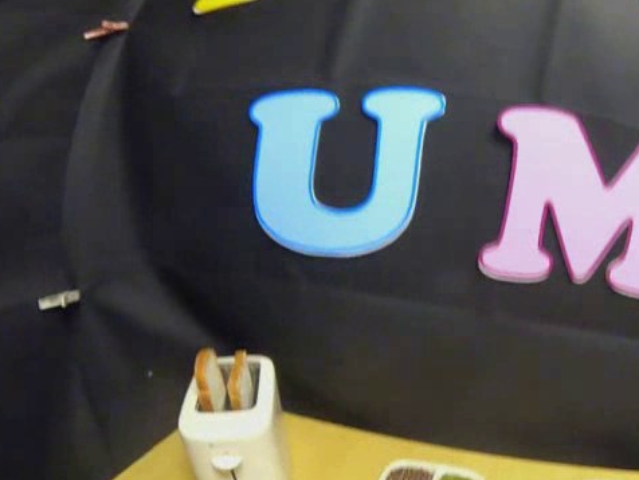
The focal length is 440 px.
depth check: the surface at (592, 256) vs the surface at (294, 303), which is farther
The surface at (294, 303).

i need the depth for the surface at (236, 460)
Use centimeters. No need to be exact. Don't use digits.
Forty-four centimetres.

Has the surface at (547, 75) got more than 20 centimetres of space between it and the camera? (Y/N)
Y.

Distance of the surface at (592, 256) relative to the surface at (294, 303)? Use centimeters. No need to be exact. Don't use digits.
Forty-nine centimetres.

